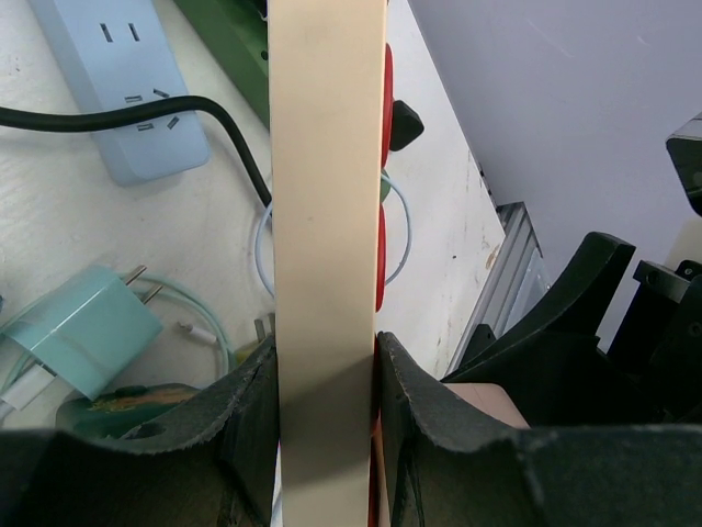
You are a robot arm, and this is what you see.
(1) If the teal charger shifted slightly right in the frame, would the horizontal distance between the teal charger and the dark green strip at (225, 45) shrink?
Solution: Yes.
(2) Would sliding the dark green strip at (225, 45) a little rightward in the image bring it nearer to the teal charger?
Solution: No.
